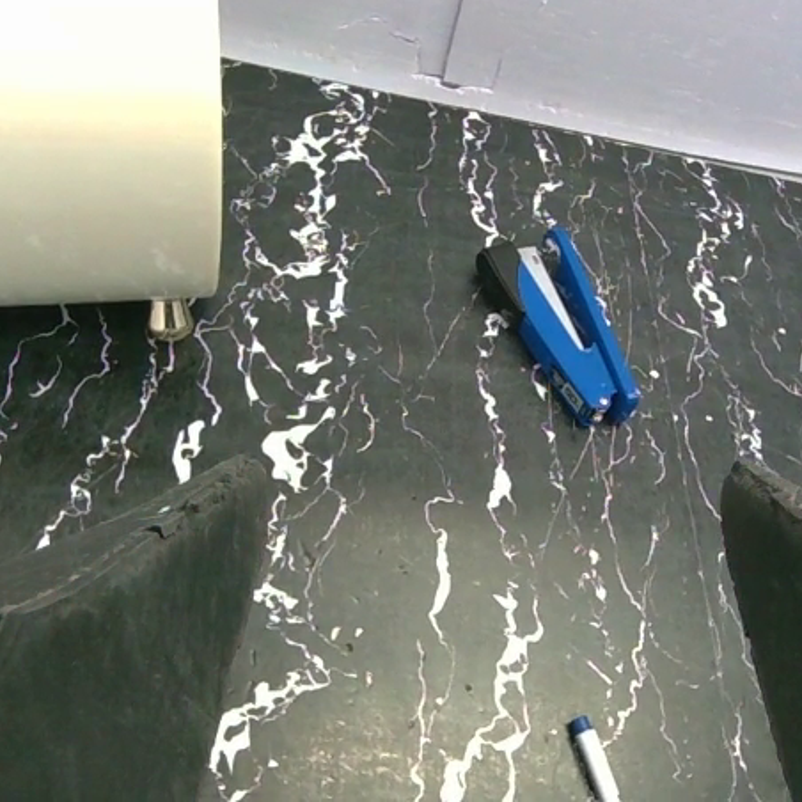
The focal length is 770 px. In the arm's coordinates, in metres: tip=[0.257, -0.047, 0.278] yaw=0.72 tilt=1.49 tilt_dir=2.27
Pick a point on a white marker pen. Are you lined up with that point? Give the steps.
White marker pen: pixel (582, 739)
Spot straight below the gripper: (337, 736)
Error right in the picture ≈ 0.122 m
Error up in the picture ≈ 0.004 m
Picture right, in the arm's axes = (cos(yaw), sin(yaw)) = (cos(0.72), sin(0.72)) = (0.752, 0.659)
Picture up, in the arm's axes = (-sin(yaw), cos(yaw)) = (-0.659, 0.752)
Move = error right * picture right + error up * picture up = 0.122 * (0.752, 0.659) + 0.004 * (-0.659, 0.752) = (0.089, 0.083) m
New position = tip + move = (0.257, -0.047) + (0.089, 0.083) = (0.346, 0.036) m
Length of the move = sqrt(0.089^2 + 0.083^2) = 0.122 m
Lined up (within 0.02 m)? 0.122 >= 0.02, so no
